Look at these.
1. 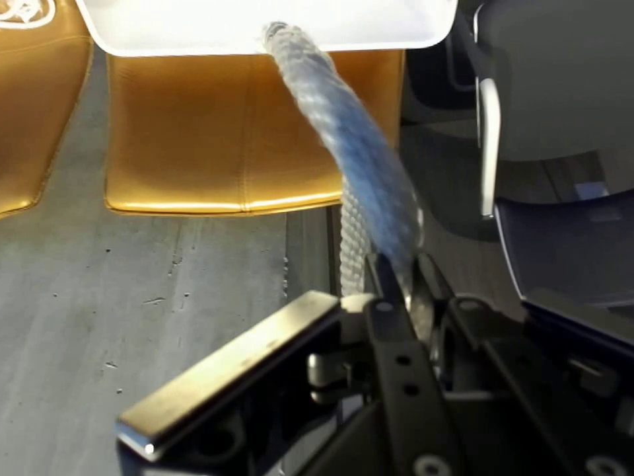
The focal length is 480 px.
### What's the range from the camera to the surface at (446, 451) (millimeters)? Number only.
73

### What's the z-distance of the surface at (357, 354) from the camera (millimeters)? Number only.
123

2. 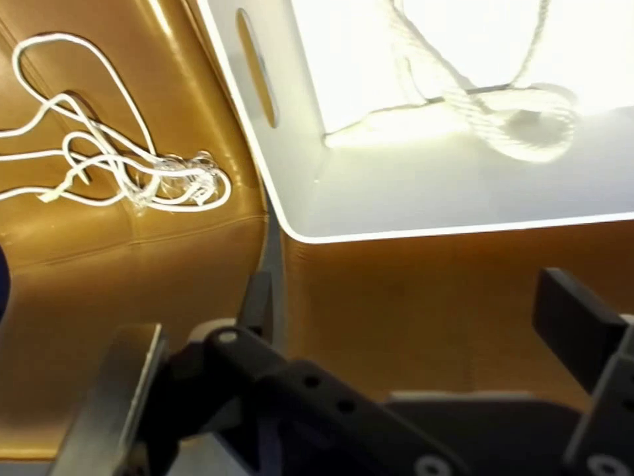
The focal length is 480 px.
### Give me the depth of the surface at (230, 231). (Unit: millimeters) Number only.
597

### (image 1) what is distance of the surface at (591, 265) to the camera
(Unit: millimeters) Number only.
1085

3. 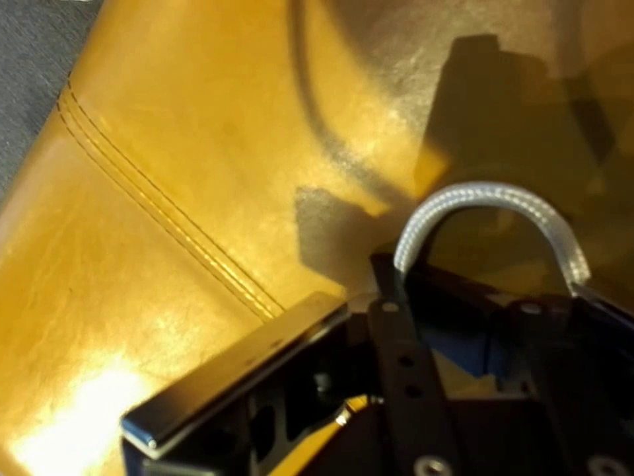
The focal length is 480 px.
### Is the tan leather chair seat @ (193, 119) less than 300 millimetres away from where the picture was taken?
yes

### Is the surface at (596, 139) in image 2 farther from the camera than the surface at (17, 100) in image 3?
no

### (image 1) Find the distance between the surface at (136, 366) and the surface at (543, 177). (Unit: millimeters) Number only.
1305

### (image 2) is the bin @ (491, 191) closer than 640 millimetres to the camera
yes

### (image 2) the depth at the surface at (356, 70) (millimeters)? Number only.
488

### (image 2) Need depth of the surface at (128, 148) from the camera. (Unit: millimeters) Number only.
592

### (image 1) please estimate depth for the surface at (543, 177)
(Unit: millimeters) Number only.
1464

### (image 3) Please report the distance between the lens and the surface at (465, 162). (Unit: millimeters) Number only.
142

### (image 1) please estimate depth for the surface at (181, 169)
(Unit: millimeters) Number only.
597

